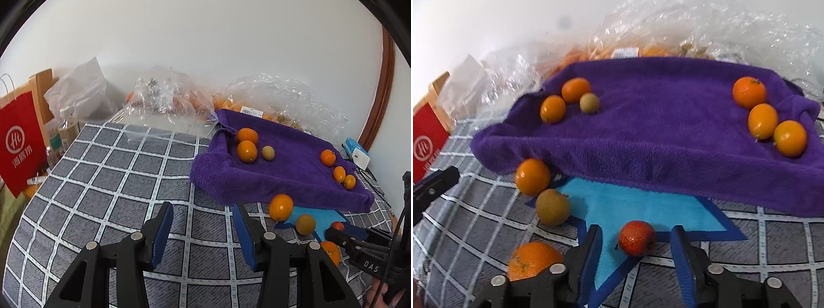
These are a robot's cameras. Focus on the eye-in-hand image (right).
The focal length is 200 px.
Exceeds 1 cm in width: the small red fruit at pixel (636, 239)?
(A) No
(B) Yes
(B)
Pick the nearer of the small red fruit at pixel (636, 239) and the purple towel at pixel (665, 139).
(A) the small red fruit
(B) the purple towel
(A)
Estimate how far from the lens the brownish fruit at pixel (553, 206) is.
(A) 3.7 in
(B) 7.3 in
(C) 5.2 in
(C)
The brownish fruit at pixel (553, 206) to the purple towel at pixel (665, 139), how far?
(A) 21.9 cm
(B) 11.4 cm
(B)
